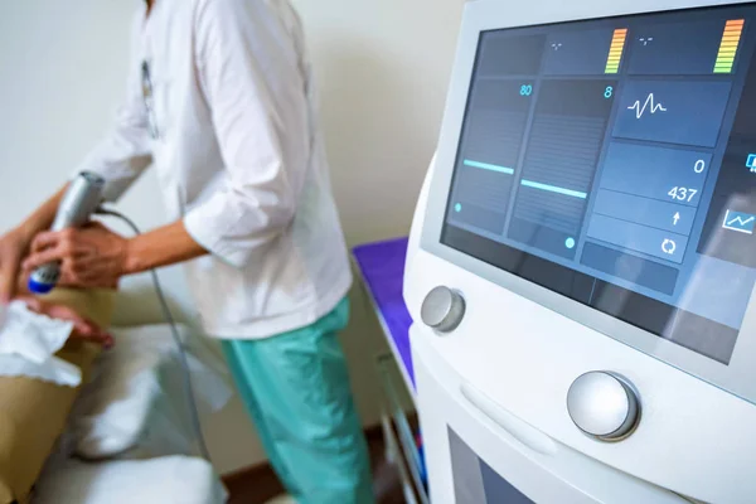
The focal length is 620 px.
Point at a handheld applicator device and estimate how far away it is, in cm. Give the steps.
Position in the image: (68, 218)
Edges: (35, 292), (92, 173)
Size in pixels = √((92 - 35)² + (292 - 173)²) = 132 px
Physical size ≈ 22.3 cm
Depth = focal length × physical size / size in pixels = 620 × 22.3 / 132 = 104.7 cm
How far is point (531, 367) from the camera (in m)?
0.56
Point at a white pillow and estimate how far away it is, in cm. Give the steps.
Position in the image: (145, 396)
Edges: (72, 449), (211, 350)
Size in pixels = √((211 - 72)² + (449 - 350)²) = 171 px
Physical size ≈ 31.2 cm
Depth = focal length × physical size / size in pixels = 620 × 31.2 / 171 = 113.1 cm
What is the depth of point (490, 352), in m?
0.59
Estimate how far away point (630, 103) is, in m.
0.54
